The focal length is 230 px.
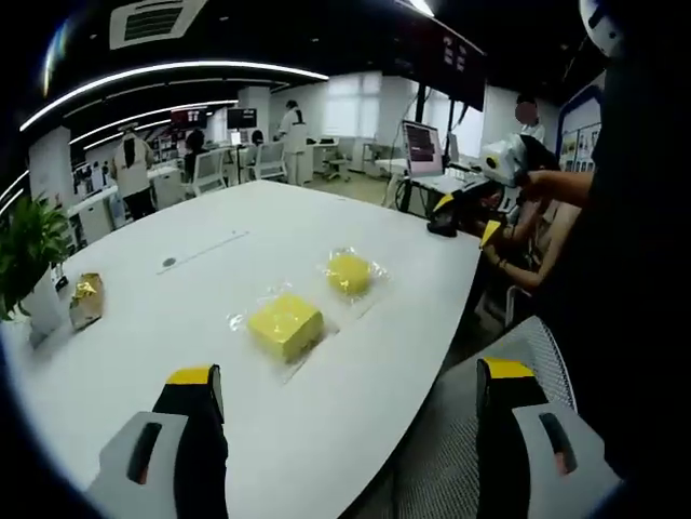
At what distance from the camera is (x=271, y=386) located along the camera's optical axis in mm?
242

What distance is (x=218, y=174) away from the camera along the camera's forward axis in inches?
93.25

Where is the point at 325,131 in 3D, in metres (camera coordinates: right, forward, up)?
(-0.606, 5.018, 3.174)

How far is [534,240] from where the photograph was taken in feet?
2.40

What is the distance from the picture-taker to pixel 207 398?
0.06m

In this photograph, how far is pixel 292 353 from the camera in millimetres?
277

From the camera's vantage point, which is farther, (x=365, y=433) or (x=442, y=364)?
(x=442, y=364)

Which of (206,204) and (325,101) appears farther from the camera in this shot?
(325,101)

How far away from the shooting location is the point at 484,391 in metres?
0.07

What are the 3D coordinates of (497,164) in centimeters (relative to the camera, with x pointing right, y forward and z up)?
(23.1, 28.2, 14.9)

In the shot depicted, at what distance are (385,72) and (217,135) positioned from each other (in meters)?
5.02

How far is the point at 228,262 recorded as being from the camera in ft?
1.54

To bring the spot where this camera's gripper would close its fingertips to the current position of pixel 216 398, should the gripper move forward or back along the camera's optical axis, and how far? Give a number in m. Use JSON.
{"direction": "back", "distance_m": 0.052}

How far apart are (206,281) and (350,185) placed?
13.158 ft

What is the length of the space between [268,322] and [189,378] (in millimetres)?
221

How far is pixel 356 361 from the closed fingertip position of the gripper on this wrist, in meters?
0.18

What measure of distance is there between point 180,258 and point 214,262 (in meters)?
0.11

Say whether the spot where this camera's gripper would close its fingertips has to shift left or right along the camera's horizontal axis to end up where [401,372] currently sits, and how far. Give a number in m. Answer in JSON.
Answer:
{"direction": "right", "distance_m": 0.071}

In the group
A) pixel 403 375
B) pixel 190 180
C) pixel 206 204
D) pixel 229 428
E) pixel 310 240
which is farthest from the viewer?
pixel 190 180

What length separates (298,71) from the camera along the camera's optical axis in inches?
145.03

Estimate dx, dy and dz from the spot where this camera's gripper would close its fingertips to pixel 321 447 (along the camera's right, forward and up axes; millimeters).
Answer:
(-28, 58, -149)

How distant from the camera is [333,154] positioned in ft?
15.07

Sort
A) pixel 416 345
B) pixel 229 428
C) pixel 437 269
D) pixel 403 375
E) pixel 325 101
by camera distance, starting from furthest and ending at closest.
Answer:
pixel 325 101
pixel 437 269
pixel 416 345
pixel 403 375
pixel 229 428

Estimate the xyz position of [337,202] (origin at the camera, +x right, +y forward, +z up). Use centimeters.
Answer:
(-4.8, 84.7, 21.5)

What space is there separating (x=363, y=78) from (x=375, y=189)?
9.411ft

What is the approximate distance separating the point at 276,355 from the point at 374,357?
0.13 metres

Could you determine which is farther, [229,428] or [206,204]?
[206,204]
